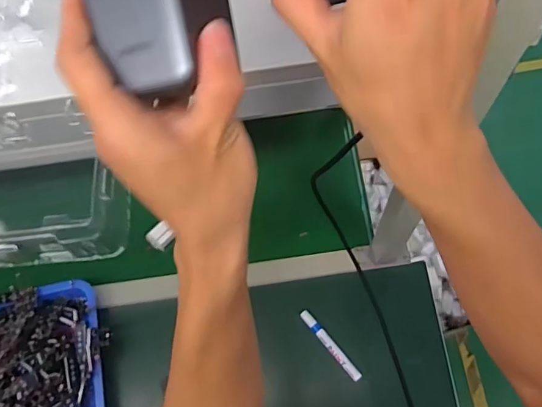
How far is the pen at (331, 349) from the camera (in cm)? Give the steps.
Opposite edges: (301, 311), (359, 380)
True size across the line of sight: about 15.2 cm
Size in pixels = sqrt((359 - 301)^2 + (380 - 311)^2) = 90 px
Focal length: about 460 px
Depth = focal length * true size / size in pixels = 460 * 15.2 / 90 = 77.7 cm
